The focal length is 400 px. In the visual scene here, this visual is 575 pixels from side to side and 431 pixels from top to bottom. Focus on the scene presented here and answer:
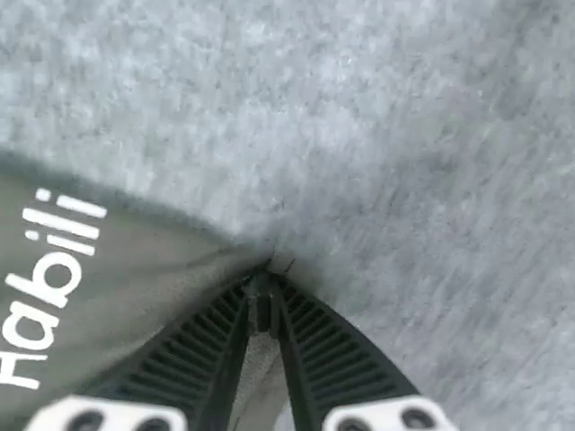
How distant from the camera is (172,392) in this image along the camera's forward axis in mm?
81

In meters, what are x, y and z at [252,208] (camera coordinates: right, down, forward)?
(-0.013, -0.002, 0.120)

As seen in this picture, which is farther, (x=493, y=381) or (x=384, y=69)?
(x=493, y=381)

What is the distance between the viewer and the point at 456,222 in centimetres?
12.6

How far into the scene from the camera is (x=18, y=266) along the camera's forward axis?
119 mm

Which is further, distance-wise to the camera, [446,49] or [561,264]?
[561,264]

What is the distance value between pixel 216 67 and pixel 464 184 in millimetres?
80

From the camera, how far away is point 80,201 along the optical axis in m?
0.116

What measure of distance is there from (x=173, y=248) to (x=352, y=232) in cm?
5.4

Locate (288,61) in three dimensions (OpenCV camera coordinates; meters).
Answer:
(-0.002, -0.042, 0.111)

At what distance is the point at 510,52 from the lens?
115 millimetres

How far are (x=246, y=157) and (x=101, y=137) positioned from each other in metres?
0.040

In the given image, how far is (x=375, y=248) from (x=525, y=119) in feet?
0.191

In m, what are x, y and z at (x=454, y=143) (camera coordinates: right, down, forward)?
(0.047, -0.022, 0.120)

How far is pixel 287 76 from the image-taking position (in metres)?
0.112

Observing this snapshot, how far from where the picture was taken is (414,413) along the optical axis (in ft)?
0.246

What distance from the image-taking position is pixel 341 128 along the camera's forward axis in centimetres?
11.7

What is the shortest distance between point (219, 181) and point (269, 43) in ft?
0.133

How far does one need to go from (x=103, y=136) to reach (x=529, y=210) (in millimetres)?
129

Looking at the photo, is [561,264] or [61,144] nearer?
[61,144]

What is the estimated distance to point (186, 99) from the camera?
4.40 inches
